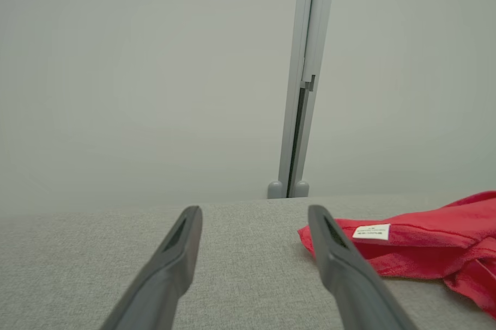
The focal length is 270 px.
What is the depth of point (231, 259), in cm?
25.2
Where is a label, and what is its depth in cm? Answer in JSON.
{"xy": [371, 232], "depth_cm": 23.4}
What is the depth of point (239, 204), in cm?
36.6
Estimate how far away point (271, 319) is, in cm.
19.5
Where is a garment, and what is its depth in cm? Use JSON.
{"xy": [430, 242], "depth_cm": 21.4}
